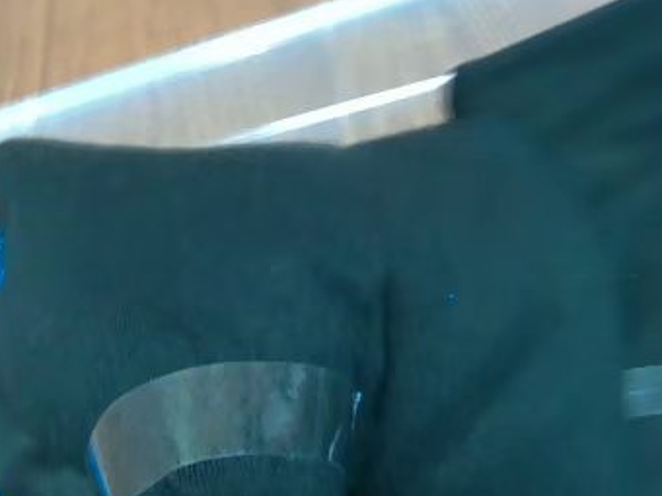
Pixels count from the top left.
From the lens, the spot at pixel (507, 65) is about 21 centimeters away.
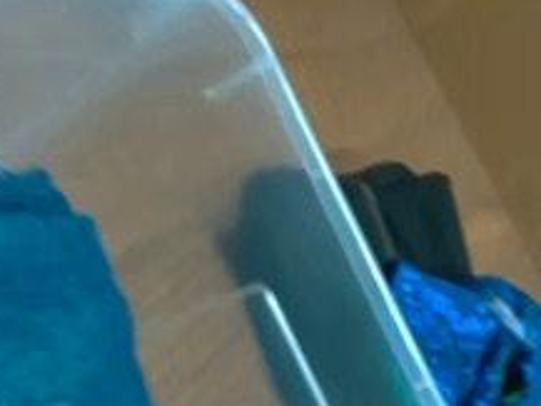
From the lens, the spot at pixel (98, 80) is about 28 centimeters away.
